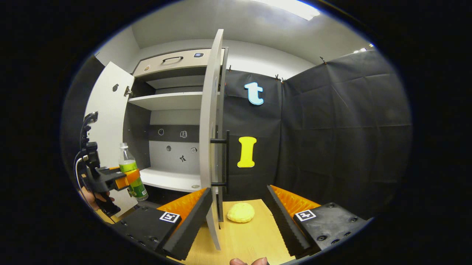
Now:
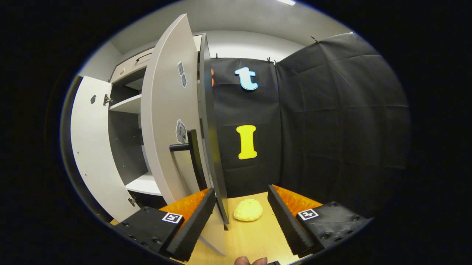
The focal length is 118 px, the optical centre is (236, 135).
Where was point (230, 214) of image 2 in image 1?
[224, 214]
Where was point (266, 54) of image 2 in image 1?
[275, 71]
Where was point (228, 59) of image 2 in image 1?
[240, 72]
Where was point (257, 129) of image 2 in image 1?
[257, 141]
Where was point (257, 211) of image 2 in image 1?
[249, 214]
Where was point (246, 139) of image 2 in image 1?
[247, 150]
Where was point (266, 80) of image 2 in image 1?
[272, 97]
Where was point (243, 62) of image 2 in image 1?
[253, 77]
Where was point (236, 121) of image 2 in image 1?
[240, 132]
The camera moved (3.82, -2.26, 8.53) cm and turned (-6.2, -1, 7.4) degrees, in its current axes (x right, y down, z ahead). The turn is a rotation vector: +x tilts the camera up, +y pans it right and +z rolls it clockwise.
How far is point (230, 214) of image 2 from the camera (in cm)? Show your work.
Match in image 1: (224, 214)
Lens distortion: too large to triangulate
Depth ≈ 60.6 cm
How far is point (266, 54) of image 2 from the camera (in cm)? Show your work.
Match in image 1: (275, 71)
Lens distortion: too large to triangulate
Depth ≈ 111.9 cm
